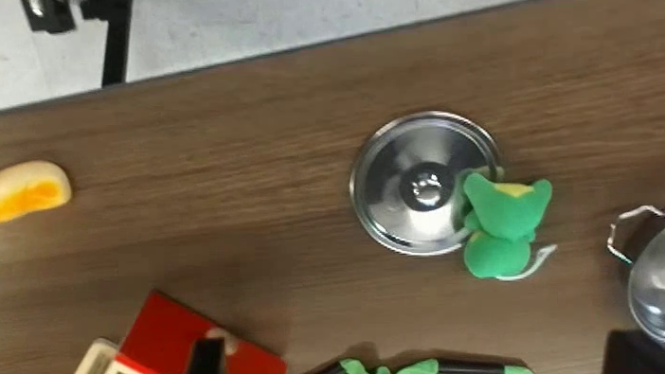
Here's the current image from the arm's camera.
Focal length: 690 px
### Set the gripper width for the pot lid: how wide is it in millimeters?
80

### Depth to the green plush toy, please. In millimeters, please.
438

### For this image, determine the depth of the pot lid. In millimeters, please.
465

